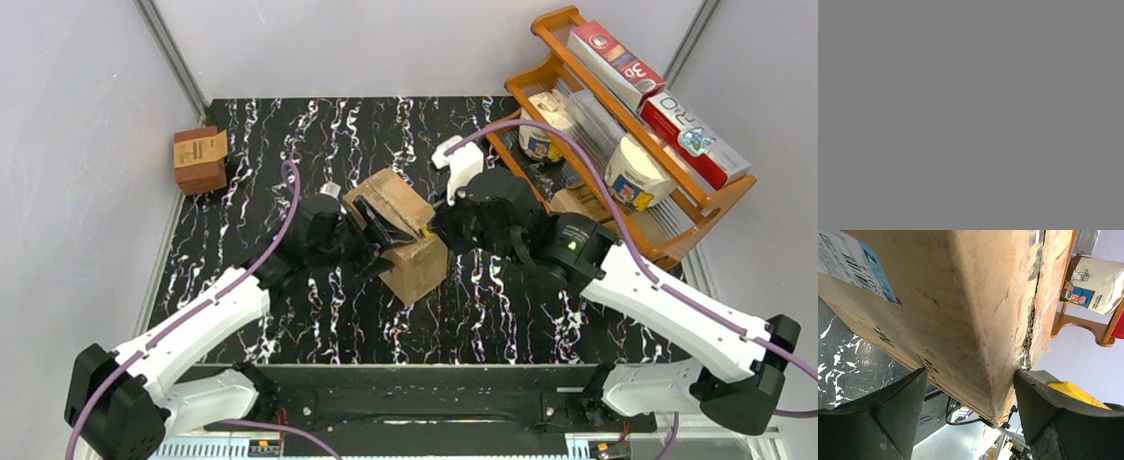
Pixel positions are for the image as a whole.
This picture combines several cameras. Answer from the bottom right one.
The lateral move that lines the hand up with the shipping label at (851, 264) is 53 mm left.
